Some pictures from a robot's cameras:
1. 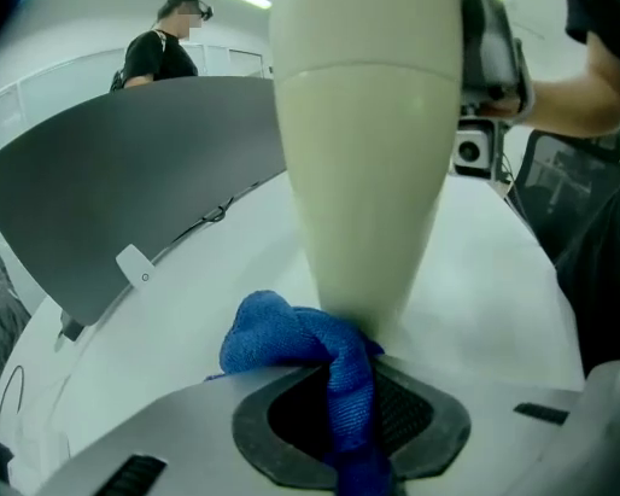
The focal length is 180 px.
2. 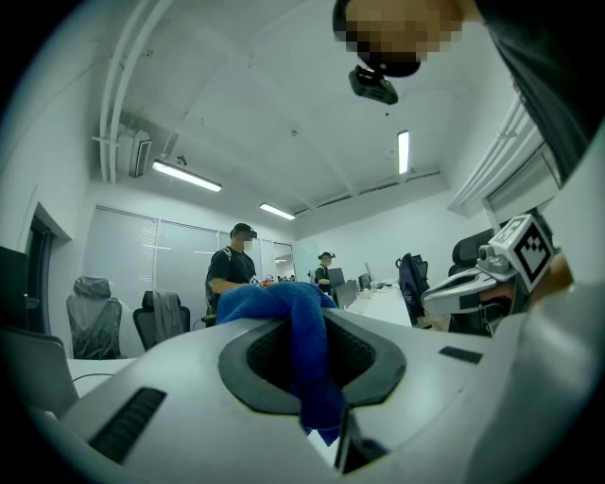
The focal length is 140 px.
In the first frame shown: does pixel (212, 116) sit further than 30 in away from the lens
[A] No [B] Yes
A

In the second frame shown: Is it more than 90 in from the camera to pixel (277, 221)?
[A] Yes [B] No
A

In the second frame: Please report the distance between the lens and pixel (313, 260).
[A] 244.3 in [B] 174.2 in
B

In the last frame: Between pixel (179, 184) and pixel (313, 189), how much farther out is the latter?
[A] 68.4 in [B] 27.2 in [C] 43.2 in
A

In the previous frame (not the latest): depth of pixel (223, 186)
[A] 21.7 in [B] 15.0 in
B

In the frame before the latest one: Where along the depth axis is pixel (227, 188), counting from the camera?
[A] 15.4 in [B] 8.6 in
A

